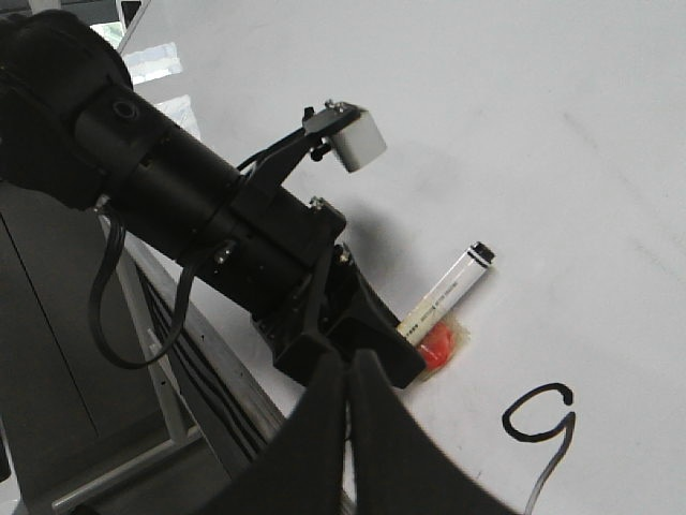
Input: What depth would a depth sensor at the camera report for the spot at column 319, row 435?
A) 7.9 cm
B) 2.9 cm
C) 4.8 cm
D) 13.0 cm
Output: A
Input: Does the spot at column 372, row 359 fall at a range of less than 5.7 cm from the camera?
A) Yes
B) No
Output: B
Input: What's the distance to the spot at column 362, row 317 from the camera position?
A) 15.9 cm
B) 26.1 cm
Output: B
Input: Kindly provide the distance between the spot at column 338, row 366 and the spot at column 319, row 435.
A) 2.4 cm
B) 4.0 cm
Output: A
